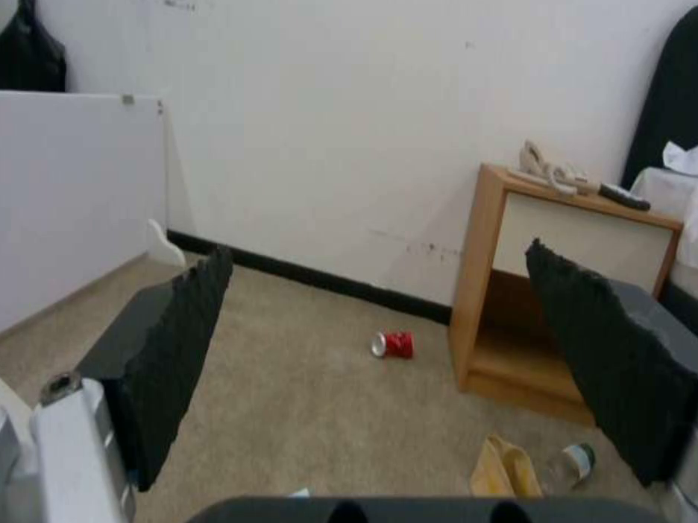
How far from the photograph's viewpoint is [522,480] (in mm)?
694

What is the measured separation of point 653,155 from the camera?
3.238 feet

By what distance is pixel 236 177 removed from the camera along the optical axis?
1284mm

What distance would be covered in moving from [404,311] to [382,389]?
0.375 m

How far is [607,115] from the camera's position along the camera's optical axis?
1.034m

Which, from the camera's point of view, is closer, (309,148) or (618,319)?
(618,319)

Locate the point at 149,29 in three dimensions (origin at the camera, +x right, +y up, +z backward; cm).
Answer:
(-67.3, 58.9, -122.0)

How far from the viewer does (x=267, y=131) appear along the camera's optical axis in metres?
1.229

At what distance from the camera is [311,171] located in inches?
48.57

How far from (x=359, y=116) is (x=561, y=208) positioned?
2.041 feet

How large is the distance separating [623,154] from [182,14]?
141.4cm

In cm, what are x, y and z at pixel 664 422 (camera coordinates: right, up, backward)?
(6.5, -2.5, -7.4)

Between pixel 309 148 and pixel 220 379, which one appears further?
pixel 309 148

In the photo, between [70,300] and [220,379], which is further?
[70,300]

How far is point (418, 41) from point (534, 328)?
746 mm

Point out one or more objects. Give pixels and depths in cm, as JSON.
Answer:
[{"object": "paper bag", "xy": [505, 469], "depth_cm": 70.9}, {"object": "can", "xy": [394, 344], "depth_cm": 104.9}]

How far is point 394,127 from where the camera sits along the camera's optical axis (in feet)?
3.784

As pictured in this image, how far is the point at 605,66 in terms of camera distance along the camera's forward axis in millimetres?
1007
